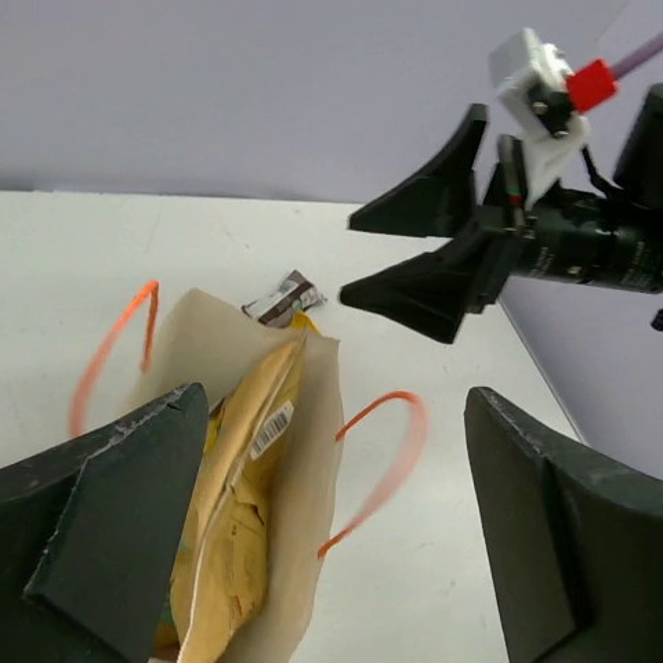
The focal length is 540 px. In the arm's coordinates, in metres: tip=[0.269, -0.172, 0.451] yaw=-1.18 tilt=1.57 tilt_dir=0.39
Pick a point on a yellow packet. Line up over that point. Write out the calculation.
Yellow packet: at (220, 569)
Spot straight below the gripper: (122, 650)
Error right in the picture: about 0.020 m
Error up in the picture: about 0.009 m
Picture right, in the arm's axes = (cos(yaw), sin(yaw)) = (cos(-1.18), sin(-1.18)) = (0.381, -0.925)
Picture up, in the arm's axes = (-sin(yaw), cos(yaw)) = (0.925, 0.381)
Move = error right * picture right + error up * picture up = 0.020 * (0.381, -0.925) + 0.009 * (0.925, 0.381) = (0.016, -0.015) m
New position = tip + move = (0.269, -0.172) + (0.016, -0.015) = (0.285, -0.187) m
Length of the move = sqrt(0.016^2 + (-0.015)^2) = 0.022 m
Lined up to begin with (within 0.02 m)? 0.022 >= 0.02, so no
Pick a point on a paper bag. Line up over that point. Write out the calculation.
Paper bag: at (207, 344)
Spot straight below the gripper: (122, 650)
Error right in the picture: about -0.012 m (measured parallel to the ground, though from here the point appears right of the landing spot)
Error up in the picture: about 0.162 m
Picture right, in the arm's axes = (cos(yaw), sin(yaw)) = (cos(-1.18), sin(-1.18)) = (0.381, -0.925)
Picture up, in the arm's axes = (-sin(yaw), cos(yaw)) = (0.925, 0.381)
Move = error right * picture right + error up * picture up = -0.012 * (0.381, -0.925) + 0.162 * (0.925, 0.381) = (0.145, 0.073) m
New position = tip + move = (0.269, -0.172) + (0.145, 0.073) = (0.414, -0.099) m
Length of the move = sqrt(0.145^2 + 0.073^2) = 0.162 m
Lined up to begin with (within 0.02 m)? 0.162 >= 0.02, so no
